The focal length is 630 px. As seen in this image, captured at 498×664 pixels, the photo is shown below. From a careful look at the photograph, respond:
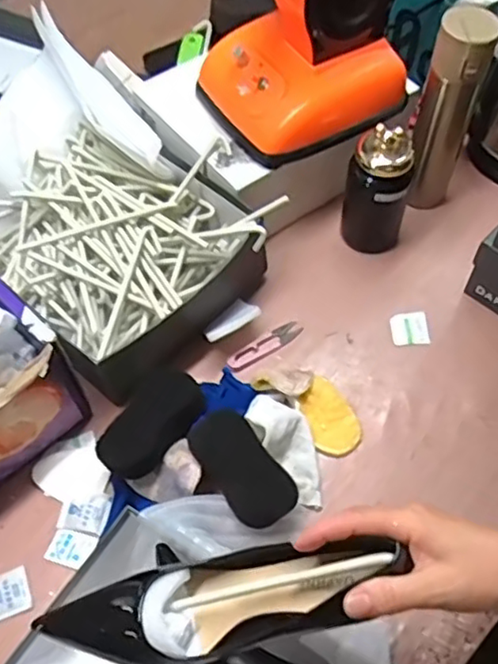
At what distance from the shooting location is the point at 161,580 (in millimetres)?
432

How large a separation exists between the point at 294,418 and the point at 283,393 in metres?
0.035

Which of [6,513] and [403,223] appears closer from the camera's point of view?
[6,513]

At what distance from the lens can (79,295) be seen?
723 mm

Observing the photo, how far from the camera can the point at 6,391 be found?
1.913 ft

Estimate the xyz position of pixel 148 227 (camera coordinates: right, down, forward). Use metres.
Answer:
(-0.112, -0.114, 0.743)

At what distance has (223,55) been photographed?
2.573ft

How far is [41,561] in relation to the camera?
628mm

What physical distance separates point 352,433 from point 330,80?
0.400 metres

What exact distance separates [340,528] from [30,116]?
2.176 feet

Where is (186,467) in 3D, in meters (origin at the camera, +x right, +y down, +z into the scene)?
(-0.063, 0.140, 0.630)

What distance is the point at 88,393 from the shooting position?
2.394 feet

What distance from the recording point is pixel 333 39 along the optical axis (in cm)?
72.2

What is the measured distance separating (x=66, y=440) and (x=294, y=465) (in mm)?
254

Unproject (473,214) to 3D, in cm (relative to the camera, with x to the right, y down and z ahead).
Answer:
(30.4, -15.4, 85.8)

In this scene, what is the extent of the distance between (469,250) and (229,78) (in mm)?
361

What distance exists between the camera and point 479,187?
89.1 cm

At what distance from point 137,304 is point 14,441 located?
7.78 inches

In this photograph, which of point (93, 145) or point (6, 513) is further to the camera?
point (93, 145)

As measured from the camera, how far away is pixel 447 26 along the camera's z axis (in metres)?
0.693

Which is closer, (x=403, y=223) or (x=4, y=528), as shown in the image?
(x=4, y=528)
